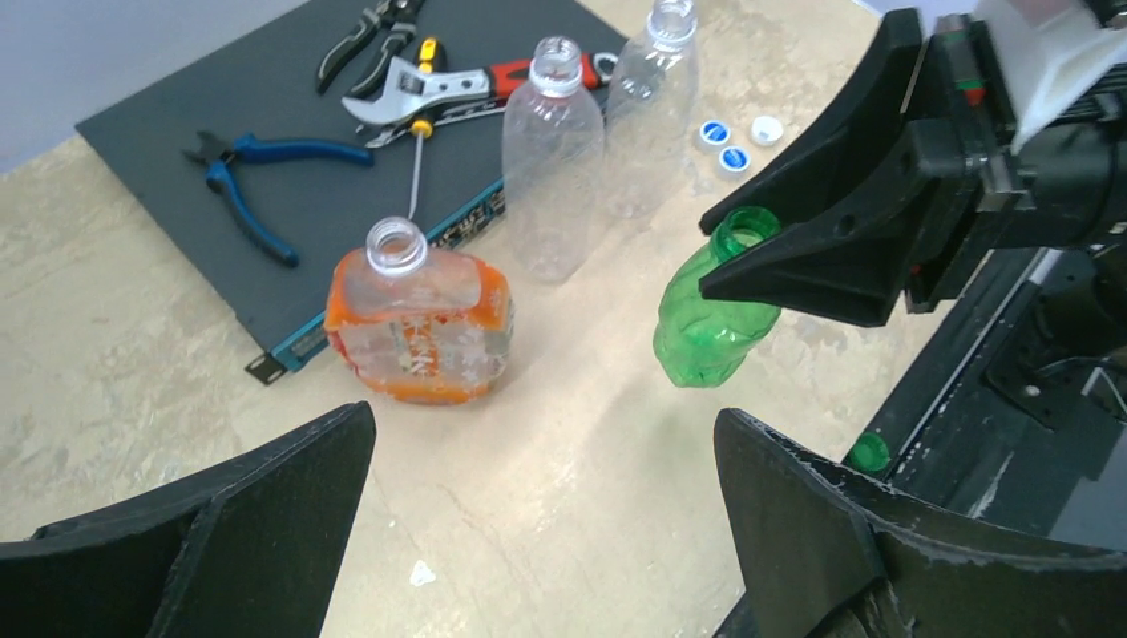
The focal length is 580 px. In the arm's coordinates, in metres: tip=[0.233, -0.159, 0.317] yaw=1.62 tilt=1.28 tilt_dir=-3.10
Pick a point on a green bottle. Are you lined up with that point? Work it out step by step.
Green bottle: pixel (710, 326)
Going straight down, the gripper lands at: (540, 530)
Error right in the image ≈ 0.088 m
Error up in the image ≈ 0.088 m
Image right, in the arm's axes = (cos(yaw), sin(yaw)) = (cos(1.62), sin(1.62)) = (-0.049, 0.999)
Image up, in the arm's axes = (-sin(yaw), cos(yaw)) = (-0.999, -0.049)
Move = error right · image right + error up · image up = 0.088 · (-0.049, 0.999) + 0.088 · (-0.999, -0.049) = (-0.092, 0.084) m
New position = tip + move = (0.233, -0.159) + (-0.092, 0.084) = (0.141, -0.075) m
Length of the move = √((-0.092)² + 0.084²) = 0.125 m
Lined up (within 0.02 m)? 0.125 ≥ 0.02, so no
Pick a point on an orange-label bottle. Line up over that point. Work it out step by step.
Orange-label bottle: pixel (417, 326)
Going straight down, the gripper lands at: (540, 530)
Error right in the image ≈ -0.078 m
Error up in the image ≈ 0.106 m
Image right, in the arm's axes = (cos(yaw), sin(yaw)) = (cos(1.62), sin(1.62)) = (-0.049, 0.999)
Image up, in the arm's axes = (-sin(yaw), cos(yaw)) = (-0.999, -0.049)
Move = error right · image right + error up · image up = -0.078 · (-0.049, 0.999) + 0.106 · (-0.999, -0.049) = (-0.102, -0.083) m
New position = tip + move = (0.233, -0.159) + (-0.102, -0.083) = (0.131, -0.242) m
Length of the move = √((-0.102)² + (-0.083)²) = 0.132 m
Already lined up (within 0.02 m)? 0.132 ≥ 0.02, so no
